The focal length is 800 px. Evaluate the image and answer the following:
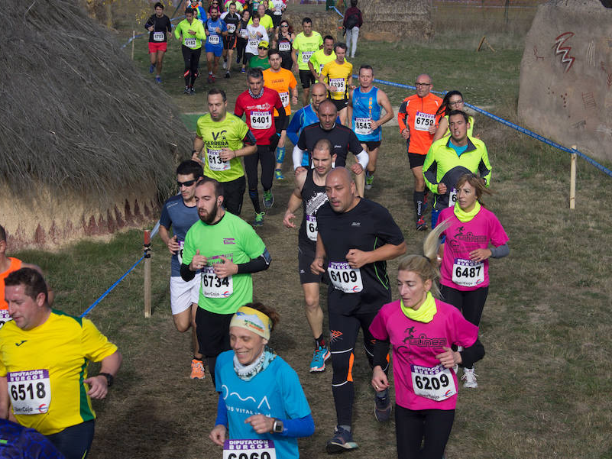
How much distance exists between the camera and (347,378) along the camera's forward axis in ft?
20.7

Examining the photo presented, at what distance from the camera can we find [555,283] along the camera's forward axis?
33.0ft

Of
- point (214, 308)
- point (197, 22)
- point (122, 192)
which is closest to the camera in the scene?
point (214, 308)

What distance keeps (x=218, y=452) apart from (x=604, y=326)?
15.5 feet

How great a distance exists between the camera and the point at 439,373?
16.7 ft

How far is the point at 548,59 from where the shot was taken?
51.6 ft

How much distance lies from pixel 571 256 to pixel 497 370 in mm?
3767

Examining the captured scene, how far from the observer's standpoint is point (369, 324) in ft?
21.4

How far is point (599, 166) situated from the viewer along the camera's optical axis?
40.4ft

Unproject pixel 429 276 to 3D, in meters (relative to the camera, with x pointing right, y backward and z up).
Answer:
(0.80, -5.14, -0.31)

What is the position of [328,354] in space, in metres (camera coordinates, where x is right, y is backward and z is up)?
(0.22, -8.01, -1.26)

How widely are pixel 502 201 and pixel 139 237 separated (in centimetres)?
616

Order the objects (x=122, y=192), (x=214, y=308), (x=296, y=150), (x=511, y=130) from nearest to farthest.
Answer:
1. (x=214, y=308)
2. (x=296, y=150)
3. (x=122, y=192)
4. (x=511, y=130)

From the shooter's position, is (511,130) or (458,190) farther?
(511,130)

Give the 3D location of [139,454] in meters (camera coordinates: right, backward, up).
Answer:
(-1.34, -6.39, -1.81)

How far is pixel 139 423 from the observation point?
6910 mm

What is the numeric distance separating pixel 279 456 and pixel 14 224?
7.84 m

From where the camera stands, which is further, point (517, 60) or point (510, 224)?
point (517, 60)

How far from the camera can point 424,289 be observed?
5.12 m

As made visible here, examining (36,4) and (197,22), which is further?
(197,22)

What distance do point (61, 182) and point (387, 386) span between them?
6945 mm

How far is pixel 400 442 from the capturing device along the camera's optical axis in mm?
5241

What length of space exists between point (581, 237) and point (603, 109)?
4.07 meters
